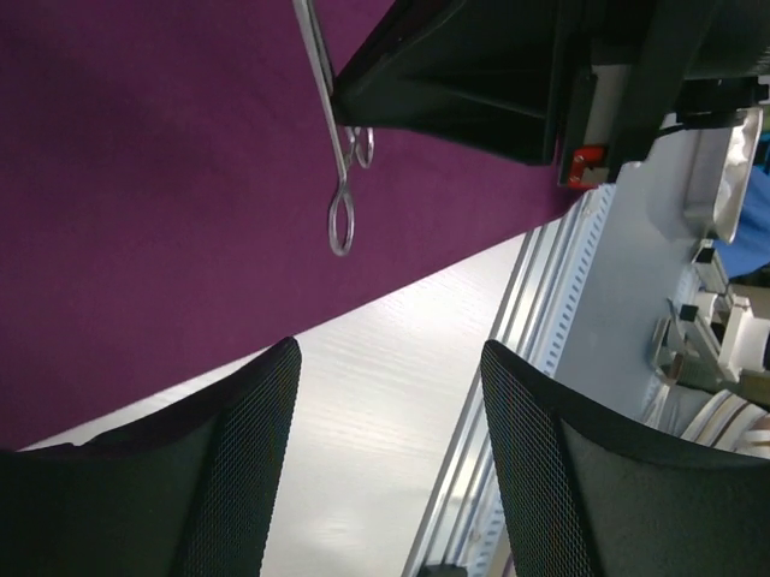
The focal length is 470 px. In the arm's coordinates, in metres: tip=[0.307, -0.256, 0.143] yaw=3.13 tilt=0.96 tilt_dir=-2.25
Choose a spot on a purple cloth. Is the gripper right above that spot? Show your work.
Purple cloth: pixel (166, 165)
Going straight down, the gripper lands at: (225, 298)
Offset right in the image ≈ -0.026 m
Offset up in the image ≈ 0.066 m
Image right, in the arm's axes = (cos(yaw), sin(yaw)) = (cos(3.13), sin(3.13)) = (-1.000, 0.012)
Image up, in the arm's axes = (-sin(yaw), cos(yaw)) = (-0.012, -1.000)
Move = offset right · image right + offset up · image up = -0.026 · (-1.000, 0.012) + 0.066 · (-0.012, -1.000) = (0.025, -0.066) m
Target = tip + move = (0.307, -0.256) + (0.025, -0.066) = (0.332, -0.322) m
Distance to move = √(0.025² + (-0.066)²) = 0.071 m
Lined up (within 0.02 m)? 0.071 ≥ 0.02, so no
